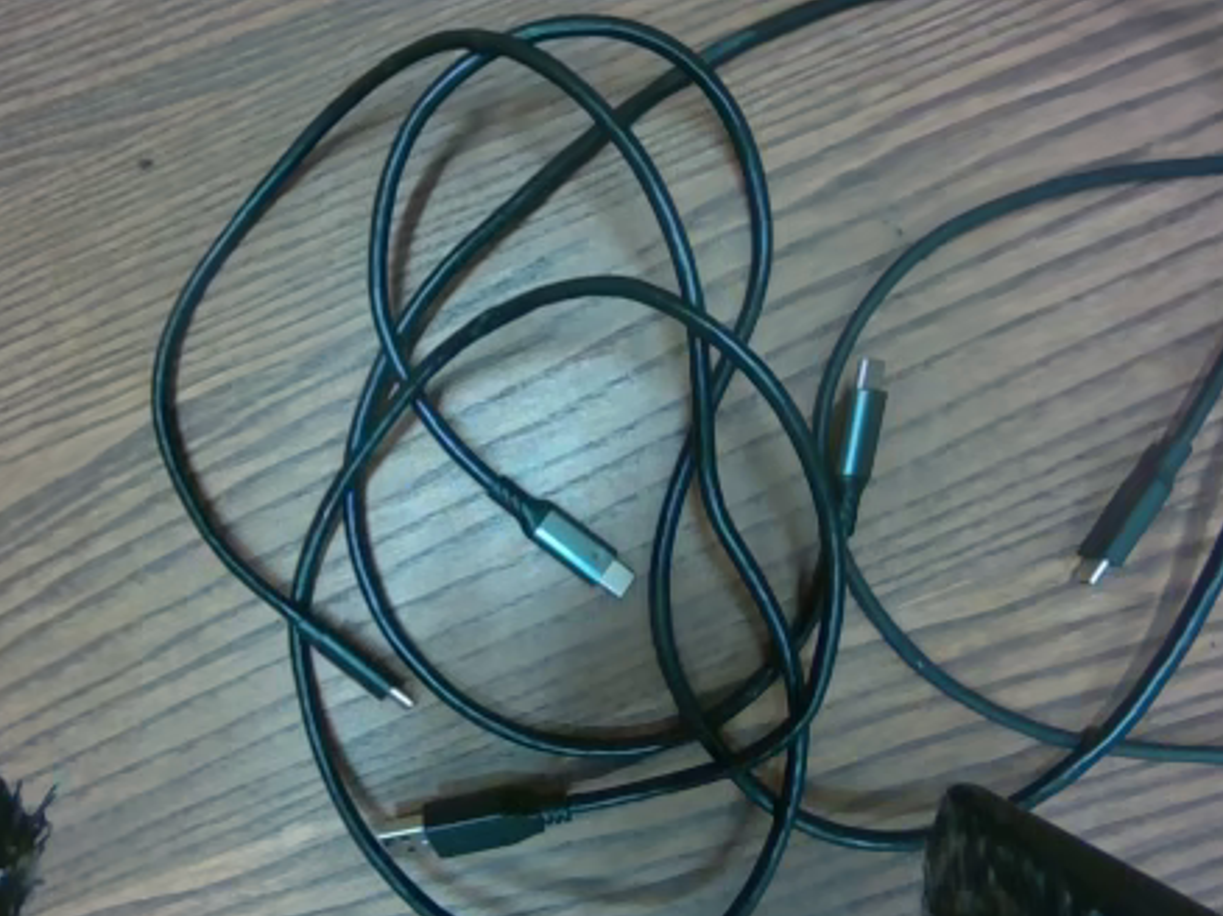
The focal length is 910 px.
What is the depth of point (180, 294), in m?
0.254
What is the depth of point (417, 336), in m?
0.246
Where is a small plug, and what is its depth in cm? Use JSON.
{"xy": [1143, 495], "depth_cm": 21.6}
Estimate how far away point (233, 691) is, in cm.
24.6
